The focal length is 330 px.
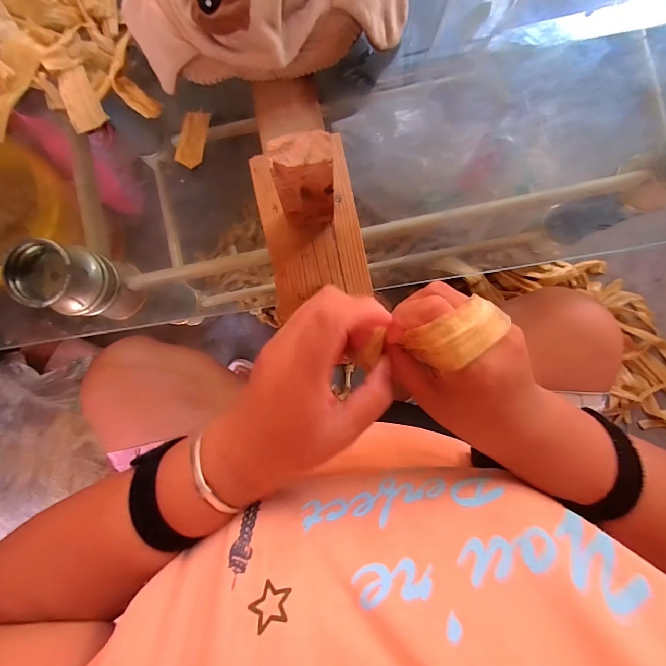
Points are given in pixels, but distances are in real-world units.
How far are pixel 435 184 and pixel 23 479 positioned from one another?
0.864m

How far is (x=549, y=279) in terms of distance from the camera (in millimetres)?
717

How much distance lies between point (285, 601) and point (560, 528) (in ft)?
0.545

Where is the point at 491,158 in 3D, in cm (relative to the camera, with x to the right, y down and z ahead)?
(26.7, -29.3, 55.4)

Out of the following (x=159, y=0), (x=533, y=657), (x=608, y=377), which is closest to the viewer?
(x=533, y=657)

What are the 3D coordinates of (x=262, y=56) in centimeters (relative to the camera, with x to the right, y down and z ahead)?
(-5.9, -23.3, 27.8)

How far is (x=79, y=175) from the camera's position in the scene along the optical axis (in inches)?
17.10

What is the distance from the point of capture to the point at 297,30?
280 mm

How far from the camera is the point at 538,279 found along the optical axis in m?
0.716

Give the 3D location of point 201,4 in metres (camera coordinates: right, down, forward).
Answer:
(-0.101, -0.252, 0.253)

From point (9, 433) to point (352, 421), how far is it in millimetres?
662

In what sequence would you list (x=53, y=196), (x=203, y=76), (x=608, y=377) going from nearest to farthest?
1. (x=203, y=76)
2. (x=608, y=377)
3. (x=53, y=196)

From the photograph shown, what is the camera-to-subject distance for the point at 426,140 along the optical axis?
588mm

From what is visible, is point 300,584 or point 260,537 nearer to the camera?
point 300,584

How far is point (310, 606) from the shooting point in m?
0.175

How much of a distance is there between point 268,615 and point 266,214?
290mm

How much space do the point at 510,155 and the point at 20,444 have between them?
0.940 meters

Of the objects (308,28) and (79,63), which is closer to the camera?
(308,28)

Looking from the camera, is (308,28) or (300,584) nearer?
(300,584)

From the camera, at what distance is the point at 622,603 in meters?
0.170

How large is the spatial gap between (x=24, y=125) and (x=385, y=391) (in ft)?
2.321

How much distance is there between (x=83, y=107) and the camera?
12.96 inches

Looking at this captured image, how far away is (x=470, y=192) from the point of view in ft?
1.975
